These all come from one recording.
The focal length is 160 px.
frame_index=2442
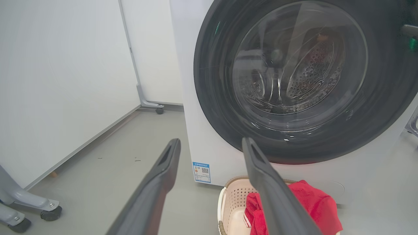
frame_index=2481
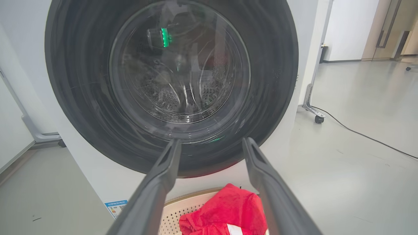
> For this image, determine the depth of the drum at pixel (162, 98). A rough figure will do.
36 cm
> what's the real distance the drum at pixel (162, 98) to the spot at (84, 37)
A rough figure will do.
17 cm
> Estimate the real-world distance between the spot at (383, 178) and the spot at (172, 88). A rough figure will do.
87 cm
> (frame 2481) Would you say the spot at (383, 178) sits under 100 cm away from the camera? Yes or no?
yes
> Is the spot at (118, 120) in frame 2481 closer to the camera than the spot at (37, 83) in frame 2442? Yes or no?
yes
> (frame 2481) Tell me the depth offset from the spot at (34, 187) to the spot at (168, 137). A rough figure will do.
-27 cm
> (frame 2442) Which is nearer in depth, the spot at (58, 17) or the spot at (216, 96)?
the spot at (216, 96)
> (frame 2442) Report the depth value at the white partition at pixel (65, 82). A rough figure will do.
65 cm
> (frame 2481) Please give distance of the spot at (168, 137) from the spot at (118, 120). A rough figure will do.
11 cm
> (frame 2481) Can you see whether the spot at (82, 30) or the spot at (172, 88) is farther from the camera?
the spot at (172, 88)
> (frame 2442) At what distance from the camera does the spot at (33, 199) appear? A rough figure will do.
50 cm
